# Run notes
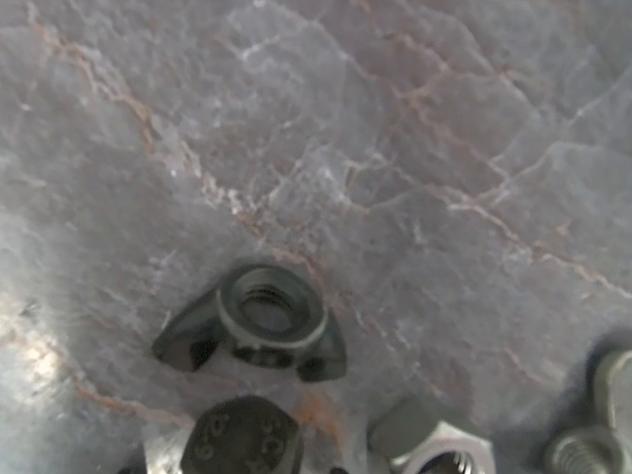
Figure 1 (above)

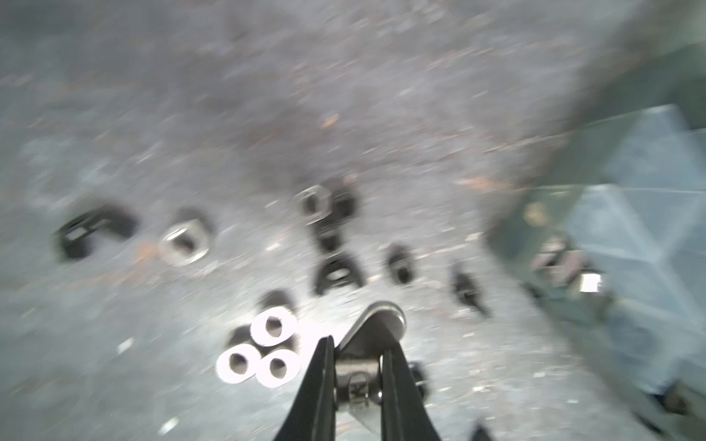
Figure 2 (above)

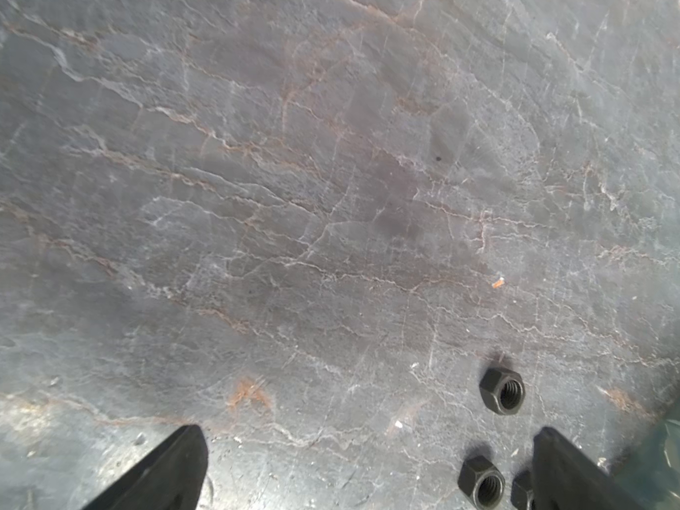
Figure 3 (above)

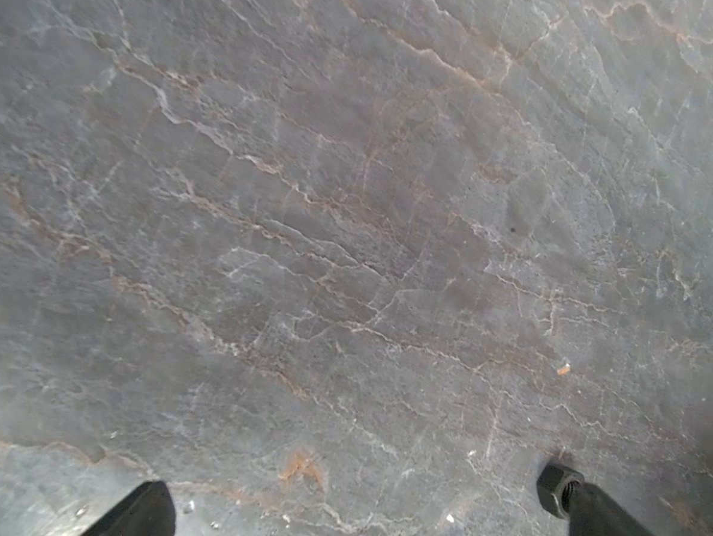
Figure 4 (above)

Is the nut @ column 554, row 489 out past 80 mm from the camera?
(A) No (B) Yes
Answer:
B
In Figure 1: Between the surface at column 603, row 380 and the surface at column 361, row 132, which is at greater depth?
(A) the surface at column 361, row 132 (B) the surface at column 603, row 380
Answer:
B
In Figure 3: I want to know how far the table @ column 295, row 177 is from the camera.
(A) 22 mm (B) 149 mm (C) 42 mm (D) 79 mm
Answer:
B
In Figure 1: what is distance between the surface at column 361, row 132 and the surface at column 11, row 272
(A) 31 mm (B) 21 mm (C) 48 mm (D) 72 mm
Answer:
D
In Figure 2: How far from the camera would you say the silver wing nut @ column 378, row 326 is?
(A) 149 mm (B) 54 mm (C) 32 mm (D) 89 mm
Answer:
D
